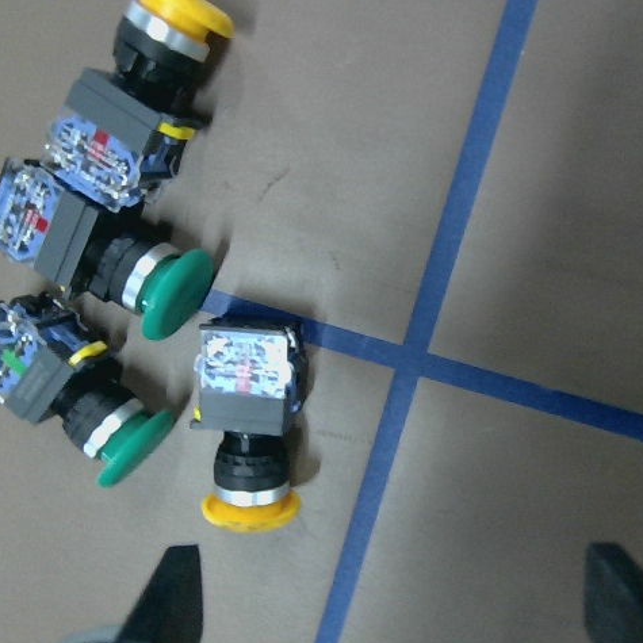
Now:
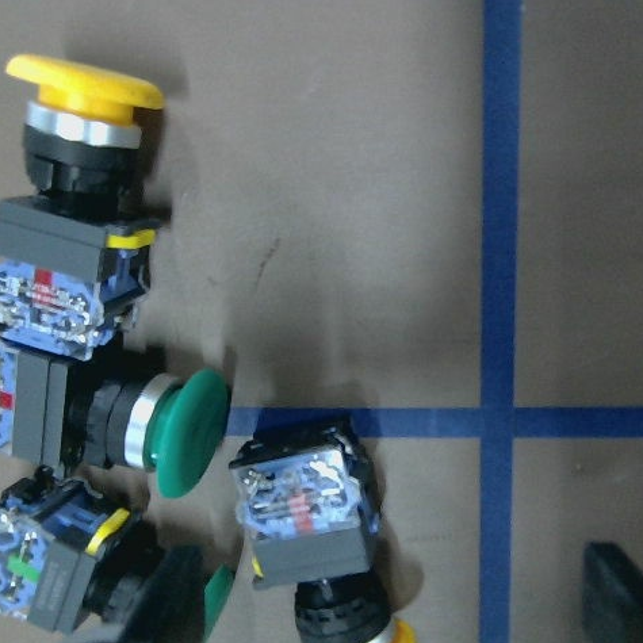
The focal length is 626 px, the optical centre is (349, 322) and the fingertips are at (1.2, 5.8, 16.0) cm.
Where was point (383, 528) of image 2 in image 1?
[300, 417]
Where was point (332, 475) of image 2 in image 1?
[275, 356]
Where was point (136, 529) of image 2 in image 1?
[107, 362]
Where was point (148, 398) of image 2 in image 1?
[152, 258]
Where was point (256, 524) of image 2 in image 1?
[207, 377]
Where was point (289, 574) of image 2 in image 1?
[220, 422]
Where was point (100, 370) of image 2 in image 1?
[121, 225]
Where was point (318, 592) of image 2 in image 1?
[238, 443]
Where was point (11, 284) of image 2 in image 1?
[74, 135]
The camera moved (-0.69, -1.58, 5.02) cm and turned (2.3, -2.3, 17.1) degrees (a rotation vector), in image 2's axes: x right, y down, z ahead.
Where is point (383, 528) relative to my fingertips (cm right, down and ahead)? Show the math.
Same point in image 1: (300, 417)
Lens distortion: small
Corrected for the turn = (300, 417) rotated by (-2.3, 2.3, -17.1) degrees = (359, 449)
Parallax in y = 449 − 528 = -79 px
Pixels from centre = 449 − 322 = 127 px
Depth = (focal length × move down − pixels from centre × move ahead) / parallax = (626 × (-1.58) − 127 × 5.02) / (-79) = (-989.08 − 637.54) / (-79) = -1626.62 / (-79) = 20.6 cm
Right of the camera = (x − centre x) × depth / focal length = (383 − 349) × 20.6 / 626 = 1.1 cm
Down from the camera = (y − centre y) × depth / focal length = (528 − 322) × 20.6 / 626 = 6.8 cm
Offset = (right, down, depth) − fingertips = (1.1, 6.8, 20.6) − (1.2, 5.8, 16.0) = (-0.1, 1.0, 4.6) cm
Between the fingers? no
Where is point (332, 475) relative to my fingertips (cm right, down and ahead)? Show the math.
Same point in image 1: (275, 356)
Lens distortion: small
Corrected for the turn = (275, 356) rotated by (-2.3, 2.3, -17.1) degrees = (317, 397)
Parallax in y = 397 − 475 = -78 px
Pixels from centre = 397 − 322 = 75 px
Depth = (focal length × move down − pixels from centre × move ahead) / parallax = (626 × (-1.58) − 75 × 5.02) / (-78) = (-989.08 − 376.5) / (-78) = -1365.58 / (-78) = 17.5 cm
Right of the camera = (x − centre x) × depth / focal length = (332 − 349) × 17.5 / 626 = -0.5 cm
Down from the camera = (y − centre y) × depth / focal length = (475 − 322) × 17.5 / 626 = 4.3 cm
Offset = (right, down, depth) − fingertips = (-0.5, 4.3, 17.5) − (1.2, 5.8, 16.0) = (-1.7, -1.5, 1.5) cm
Between the fingers? no
